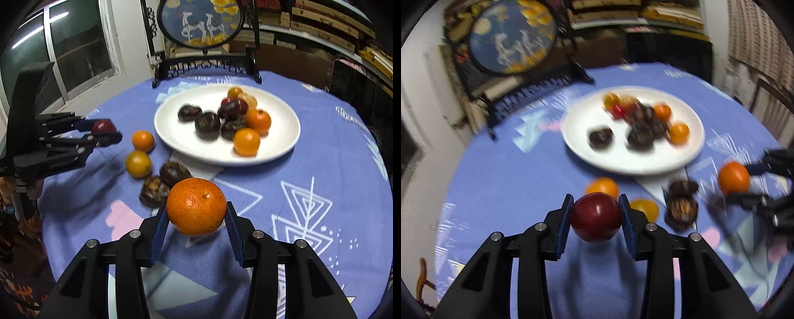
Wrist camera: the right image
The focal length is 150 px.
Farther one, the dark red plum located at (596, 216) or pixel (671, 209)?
Pixel (671, 209)
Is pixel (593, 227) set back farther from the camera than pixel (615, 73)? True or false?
False
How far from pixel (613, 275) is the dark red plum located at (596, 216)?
About 9.0 cm
